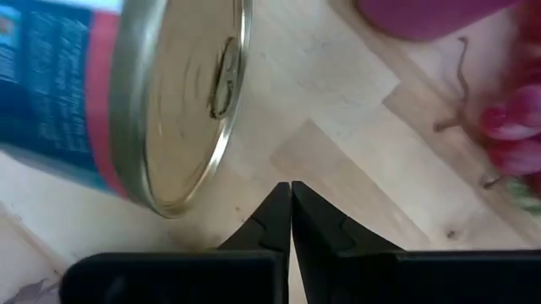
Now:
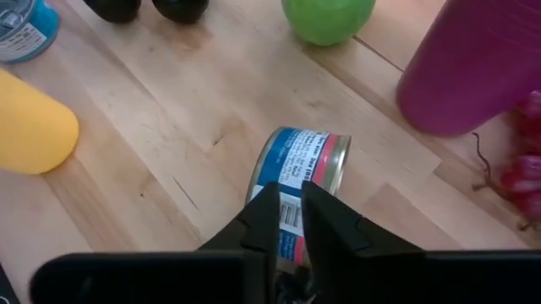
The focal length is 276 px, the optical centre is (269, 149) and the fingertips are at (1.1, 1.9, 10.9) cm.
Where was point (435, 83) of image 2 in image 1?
out of view
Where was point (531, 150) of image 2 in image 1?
[537, 71]
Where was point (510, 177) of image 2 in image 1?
[499, 118]
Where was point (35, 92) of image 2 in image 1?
out of view
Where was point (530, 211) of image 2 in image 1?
[509, 167]
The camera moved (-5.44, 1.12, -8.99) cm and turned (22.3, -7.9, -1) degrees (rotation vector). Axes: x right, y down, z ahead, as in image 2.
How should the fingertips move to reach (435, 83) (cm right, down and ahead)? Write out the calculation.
Match in image 1: out of view, so can't triangulate
Estimated depth ≈ 17.6 cm
Right of the camera ≈ 10.8 cm
Down from the camera ≈ -4.3 cm
Offset = (right, down, depth) - fingertips = (10.8, -4.3, 17.6) - (1.1, 1.9, 10.9) = (9.7, -6.2, 6.7) cm
Would the fingertips close on that exact spot? no
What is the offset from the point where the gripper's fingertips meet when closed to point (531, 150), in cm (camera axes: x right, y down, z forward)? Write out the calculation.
Match in image 1: (537, 71)
Lens distortion: small
Corrected for the turn = (537, 71) rotated by (-22.3, 7.9, 1) degrees = (612, 183)
Shift in x = 612 - 531 = 81 px
Pixels from centre = 612 - 269 = 343 px
Depth = (focal length · move right - pixels from centre · move ahead) / shift = (276 · (-5.44) - 343 · (-8.99)) / 81 = (-1501.44 - (-3083.57)) / 81 = 1582.13 / 81 = 19.5 cm
Right of the camera ≈ 18.8 cm
Down from the camera ≈ 0.1 cm
Offset = (right, down, depth) - fingertips = (18.8, 0.1, 19.5) - (1.1, 1.9, 10.9) = (17.7, -1.8, 8.6) cm
Would the fingertips close on that exact spot? no
